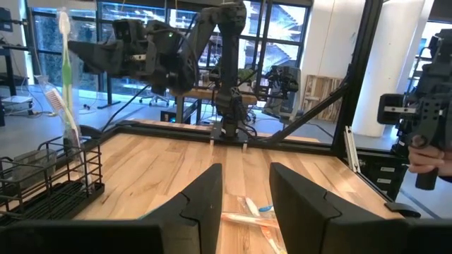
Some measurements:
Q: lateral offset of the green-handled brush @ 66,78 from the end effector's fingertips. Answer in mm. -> Left: 262 millimetres
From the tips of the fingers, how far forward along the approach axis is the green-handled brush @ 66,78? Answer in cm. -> 26 centimetres
